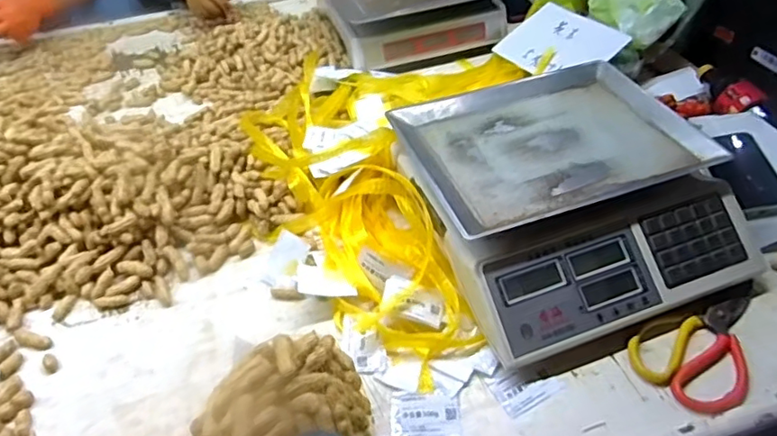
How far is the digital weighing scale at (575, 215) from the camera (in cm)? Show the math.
Edge pixels: (448, 257), (728, 151)
Real size ≈ 38.0 cm
Size in the image = sqrt((728 - 448)^2 + (257 - 151)^2) = 299 px
Focal length ≈ 570 px
Depth = focal length * real size / size in the image = 570 * 38.0 / 299 = 72.4 cm
